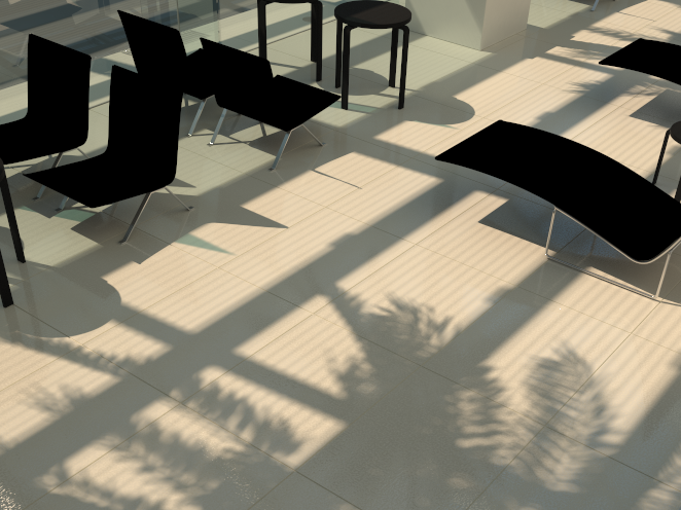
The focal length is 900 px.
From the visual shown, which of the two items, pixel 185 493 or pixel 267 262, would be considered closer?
pixel 185 493

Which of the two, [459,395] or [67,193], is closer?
[459,395]

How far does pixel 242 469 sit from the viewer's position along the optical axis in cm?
444

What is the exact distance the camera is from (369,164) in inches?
295

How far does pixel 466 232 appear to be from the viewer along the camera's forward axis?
6.58 meters

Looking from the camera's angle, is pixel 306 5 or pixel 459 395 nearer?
pixel 459 395

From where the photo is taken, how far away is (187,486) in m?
4.32

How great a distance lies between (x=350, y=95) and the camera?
873 cm

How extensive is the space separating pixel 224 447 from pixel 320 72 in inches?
204

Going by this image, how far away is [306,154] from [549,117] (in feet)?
7.85

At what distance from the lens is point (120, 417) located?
15.6ft

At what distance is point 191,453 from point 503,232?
10.1ft

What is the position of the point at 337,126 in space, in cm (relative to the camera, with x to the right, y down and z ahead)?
(-2, -109, 810)

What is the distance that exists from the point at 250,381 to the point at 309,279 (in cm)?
113

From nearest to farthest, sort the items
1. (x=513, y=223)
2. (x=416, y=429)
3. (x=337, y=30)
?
(x=416, y=429) → (x=513, y=223) → (x=337, y=30)

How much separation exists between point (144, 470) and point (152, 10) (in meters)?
5.22

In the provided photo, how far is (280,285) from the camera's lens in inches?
233

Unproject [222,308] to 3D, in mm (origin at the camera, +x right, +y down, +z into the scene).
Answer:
(-737, 342, 5657)

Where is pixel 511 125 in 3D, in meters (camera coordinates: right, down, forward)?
(1.32, -0.98, 7.10)

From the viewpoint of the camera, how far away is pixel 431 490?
14.2 feet

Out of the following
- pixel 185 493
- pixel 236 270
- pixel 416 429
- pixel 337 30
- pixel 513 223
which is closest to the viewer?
pixel 185 493

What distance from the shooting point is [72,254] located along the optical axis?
20.2ft

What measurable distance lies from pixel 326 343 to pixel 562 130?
3.87m
